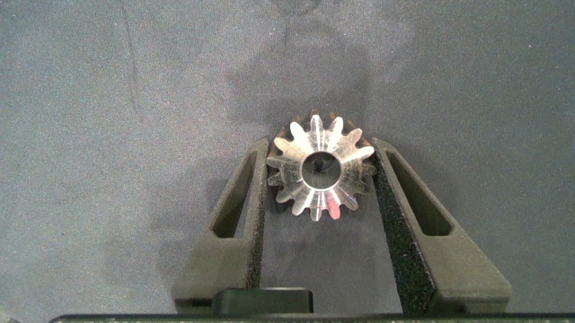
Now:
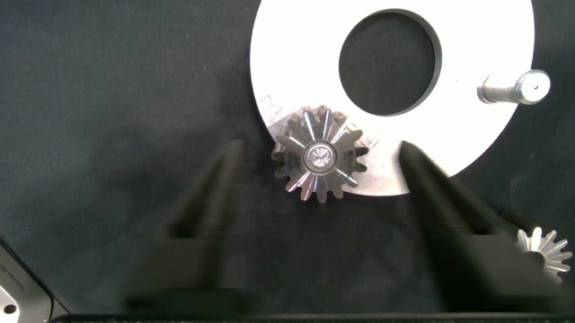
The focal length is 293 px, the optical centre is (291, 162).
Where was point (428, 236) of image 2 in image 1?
on the gripper
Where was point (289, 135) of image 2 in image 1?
moved
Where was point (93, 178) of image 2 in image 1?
out of view
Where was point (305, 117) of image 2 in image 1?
moved
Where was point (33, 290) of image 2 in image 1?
out of view
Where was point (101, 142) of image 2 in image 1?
out of view
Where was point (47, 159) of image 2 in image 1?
out of view
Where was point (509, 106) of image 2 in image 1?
out of view
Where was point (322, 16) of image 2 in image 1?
out of view
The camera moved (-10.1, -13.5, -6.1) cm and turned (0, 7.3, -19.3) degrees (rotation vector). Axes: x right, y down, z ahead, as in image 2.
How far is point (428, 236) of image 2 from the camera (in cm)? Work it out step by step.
Same point in image 1: it moves with the camera, so can't triangulate
Estimated depth ≈ 9.4 cm
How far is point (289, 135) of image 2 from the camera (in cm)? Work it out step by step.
Same point in image 1: it moved, so can't triangulate
Estimated depth ≈ 12.2 cm
